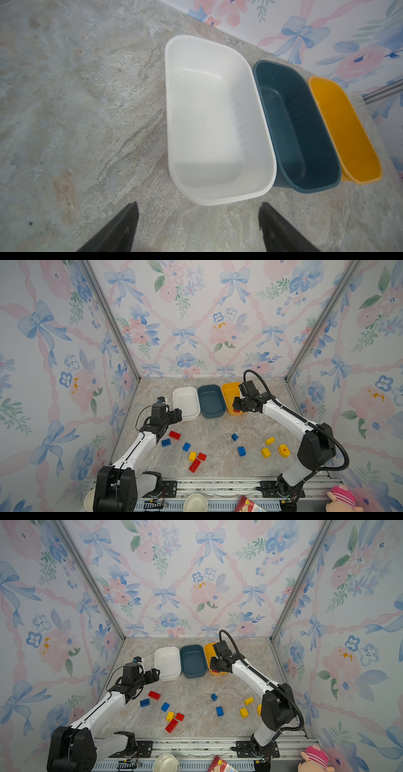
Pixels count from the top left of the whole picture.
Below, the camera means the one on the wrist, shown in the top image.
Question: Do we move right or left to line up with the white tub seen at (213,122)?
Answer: Should be right.

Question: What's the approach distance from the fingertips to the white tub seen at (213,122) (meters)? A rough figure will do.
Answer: Estimated 0.19 m.

